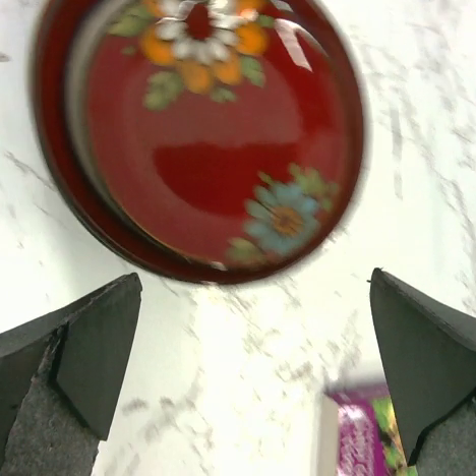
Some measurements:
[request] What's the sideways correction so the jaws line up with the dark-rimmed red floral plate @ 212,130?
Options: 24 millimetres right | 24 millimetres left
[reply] 24 millimetres left
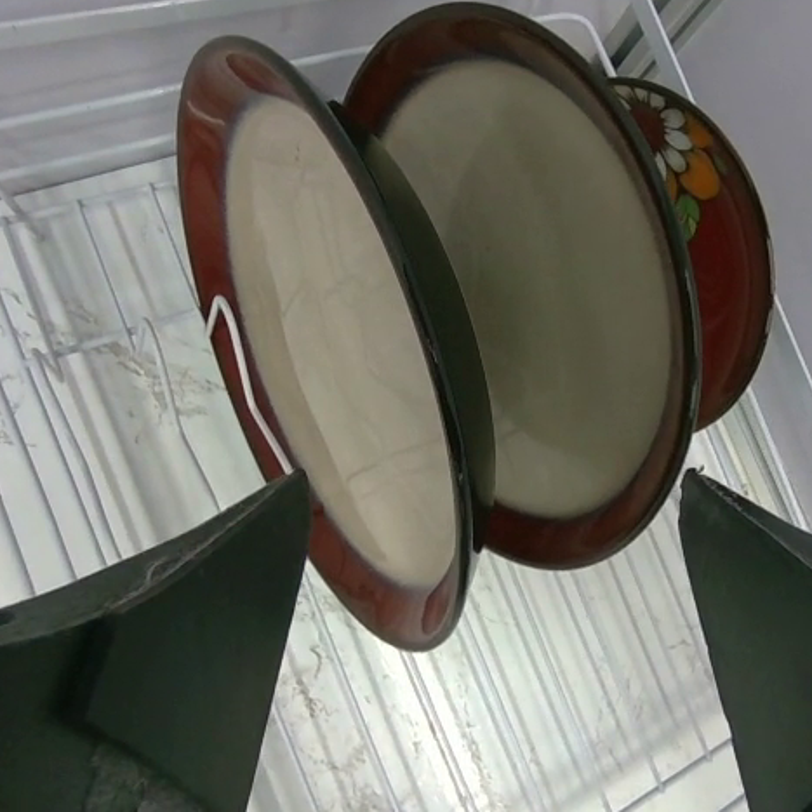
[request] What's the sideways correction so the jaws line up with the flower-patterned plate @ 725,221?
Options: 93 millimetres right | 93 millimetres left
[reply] 93 millimetres right
